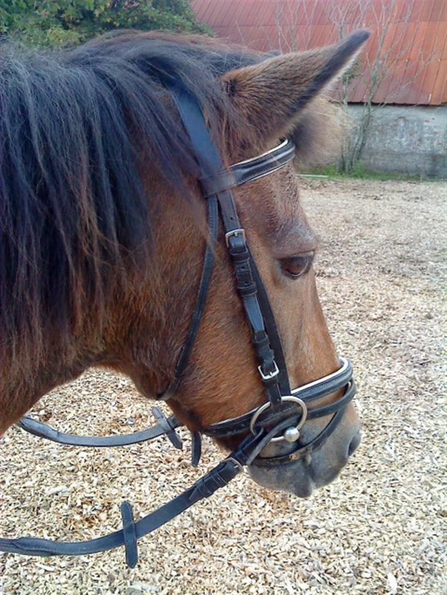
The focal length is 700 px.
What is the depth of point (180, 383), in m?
0.943
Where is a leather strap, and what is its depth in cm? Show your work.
Pixel: (234, 237)
Opposite edges: (185, 89), (280, 403)
Span in the image = √((280 - 185)² + (403 - 89)²) = 328 px
True span ≈ 41.1 cm
Depth = focal length × true span / span in the image = 700 × 41.1 / 328 = 87.7 cm
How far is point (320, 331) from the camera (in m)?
1.018
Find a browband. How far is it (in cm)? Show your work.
Pixel: (248, 170)
Opposite edges: (202, 189), (293, 149)
Span in the image = √((293 - 202)² + (189 - 149)²) = 99 px
True span ≈ 12.6 cm
Depth = focal length × true span / span in the image = 700 × 12.6 / 99 = 89.1 cm
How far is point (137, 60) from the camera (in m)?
0.893
